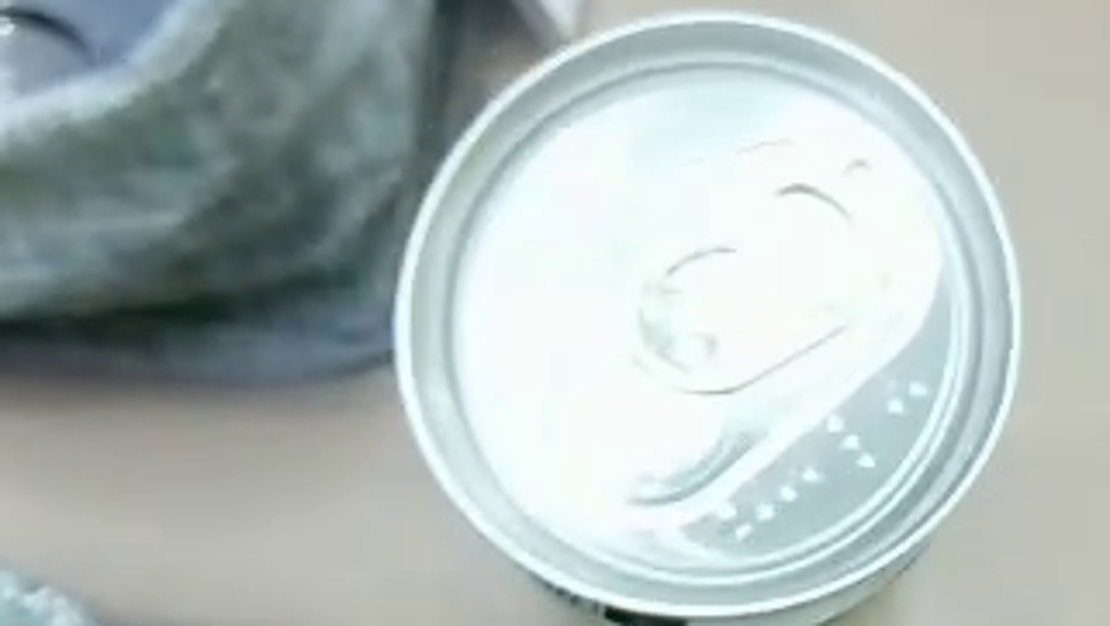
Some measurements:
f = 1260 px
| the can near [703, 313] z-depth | 10.6cm |
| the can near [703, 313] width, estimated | 5.3cm |
